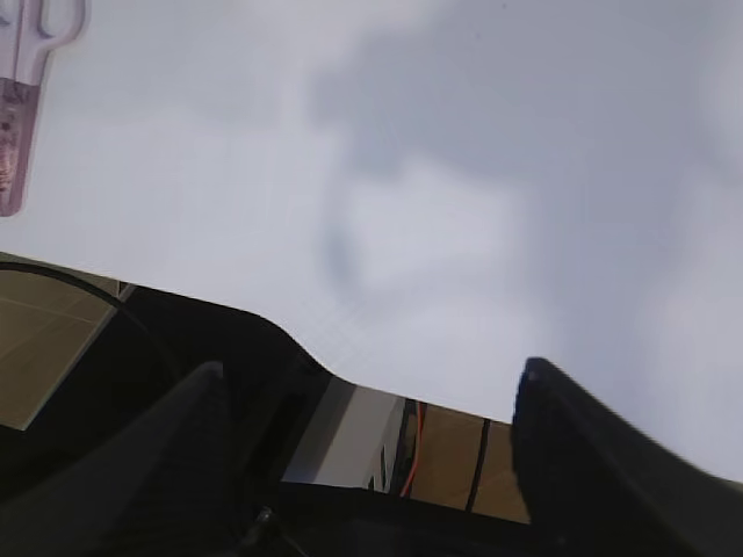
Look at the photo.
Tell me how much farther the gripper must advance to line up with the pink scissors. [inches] Around 7.6 inches forward.
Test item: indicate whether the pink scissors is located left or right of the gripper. The pink scissors? left.
